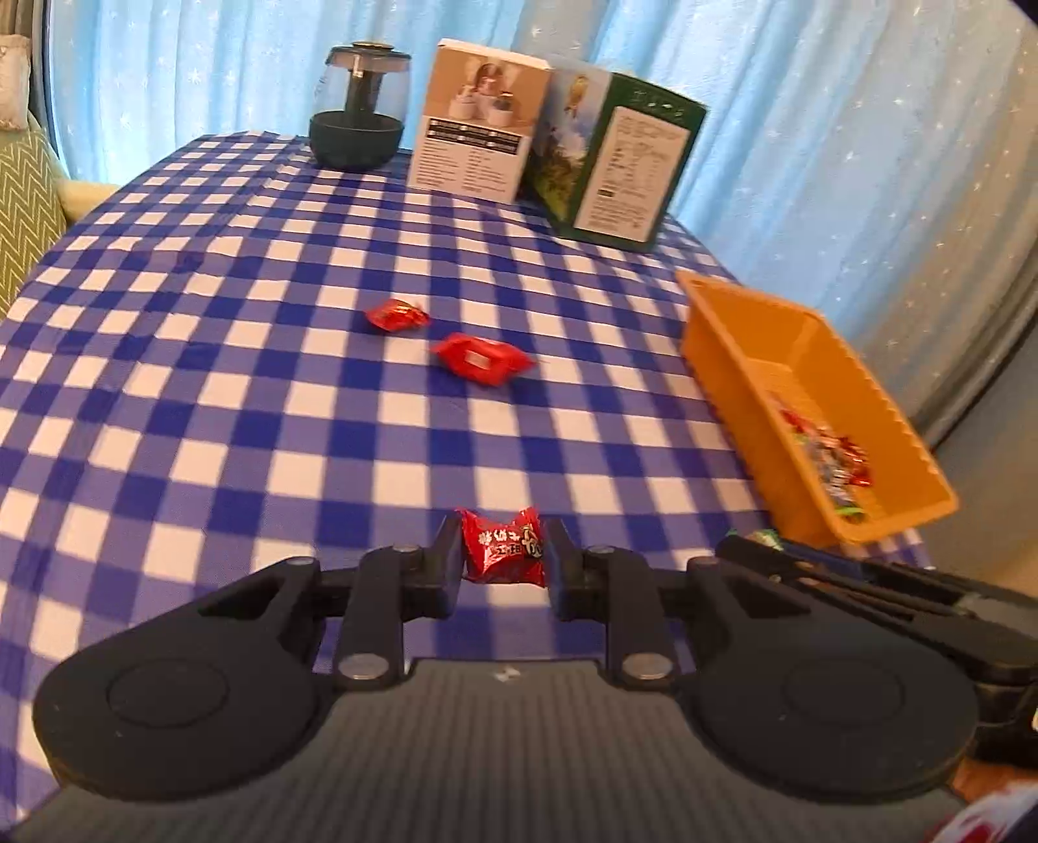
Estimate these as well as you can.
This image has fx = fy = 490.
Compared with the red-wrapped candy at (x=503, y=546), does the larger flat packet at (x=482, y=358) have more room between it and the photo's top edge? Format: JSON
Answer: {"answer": "no"}
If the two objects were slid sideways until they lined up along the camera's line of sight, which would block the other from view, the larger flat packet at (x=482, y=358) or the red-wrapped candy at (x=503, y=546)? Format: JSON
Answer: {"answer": "the red-wrapped candy"}
